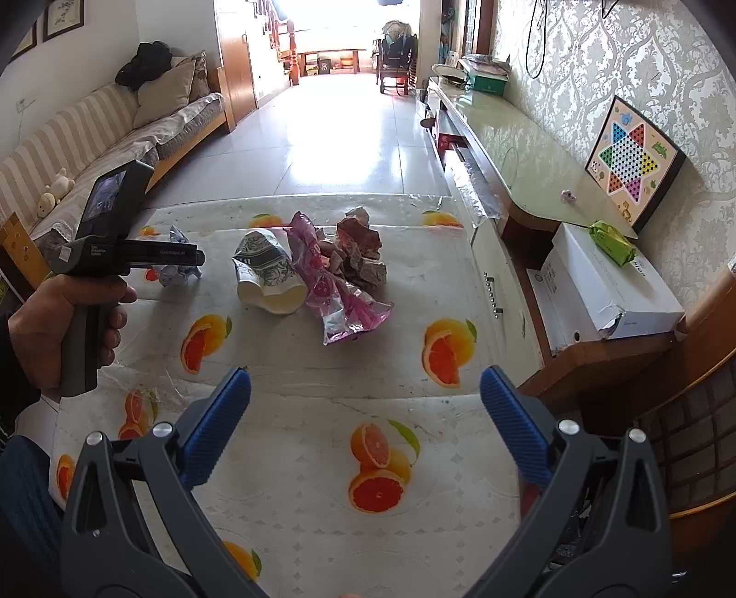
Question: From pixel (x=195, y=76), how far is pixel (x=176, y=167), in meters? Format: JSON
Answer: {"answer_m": 0.691}

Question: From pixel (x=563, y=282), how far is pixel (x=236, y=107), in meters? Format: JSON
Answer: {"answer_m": 2.505}

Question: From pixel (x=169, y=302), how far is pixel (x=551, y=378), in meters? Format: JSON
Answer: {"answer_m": 0.545}

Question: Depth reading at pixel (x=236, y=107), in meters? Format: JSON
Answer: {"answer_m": 1.823}

